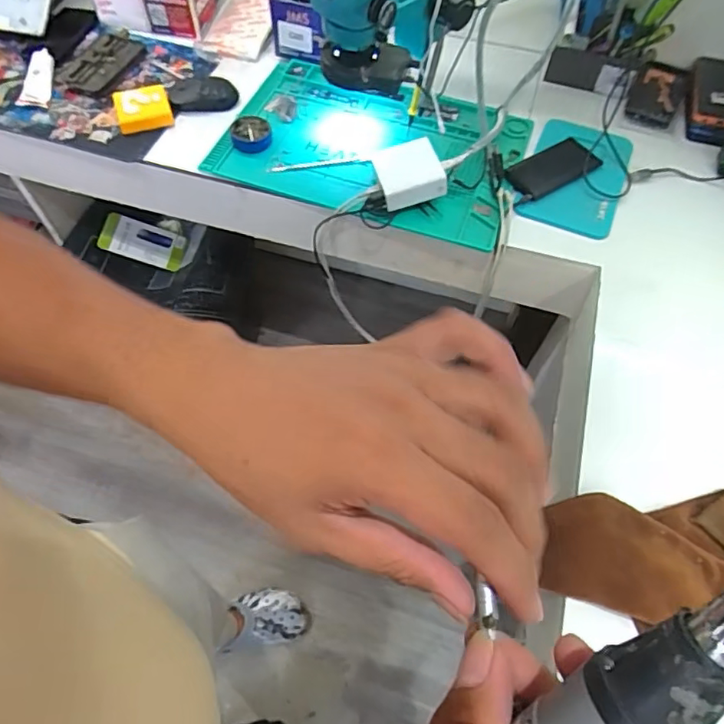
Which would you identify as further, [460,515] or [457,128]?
[457,128]

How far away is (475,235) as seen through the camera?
72.1 centimetres

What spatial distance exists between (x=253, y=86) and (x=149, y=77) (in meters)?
0.17

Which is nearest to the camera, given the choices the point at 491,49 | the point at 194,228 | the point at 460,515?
the point at 460,515

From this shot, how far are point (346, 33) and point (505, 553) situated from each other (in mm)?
655

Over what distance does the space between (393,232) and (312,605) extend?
88.0 cm

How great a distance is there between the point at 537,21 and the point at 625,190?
39.1cm

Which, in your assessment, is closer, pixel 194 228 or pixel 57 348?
pixel 57 348

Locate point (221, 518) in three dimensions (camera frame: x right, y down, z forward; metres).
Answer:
(-0.344, 0.383, 1.318)

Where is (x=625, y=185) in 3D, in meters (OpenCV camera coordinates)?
(0.370, -0.249, 0.758)

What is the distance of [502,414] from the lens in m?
0.20

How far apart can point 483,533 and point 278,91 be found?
0.87 m

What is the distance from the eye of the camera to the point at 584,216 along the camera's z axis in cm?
75.0

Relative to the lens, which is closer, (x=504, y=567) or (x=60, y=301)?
(x=504, y=567)

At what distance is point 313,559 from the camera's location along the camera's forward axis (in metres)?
1.28

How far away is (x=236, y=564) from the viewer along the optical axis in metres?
1.26

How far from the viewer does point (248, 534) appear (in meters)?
1.30

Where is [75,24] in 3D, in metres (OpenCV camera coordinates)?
(-0.501, -0.591, 0.943)

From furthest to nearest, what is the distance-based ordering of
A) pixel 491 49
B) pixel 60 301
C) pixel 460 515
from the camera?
pixel 491 49 → pixel 60 301 → pixel 460 515

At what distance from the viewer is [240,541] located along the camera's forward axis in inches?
50.87

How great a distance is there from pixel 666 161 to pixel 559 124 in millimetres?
167

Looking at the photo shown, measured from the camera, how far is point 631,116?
0.83m

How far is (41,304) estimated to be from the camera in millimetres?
258
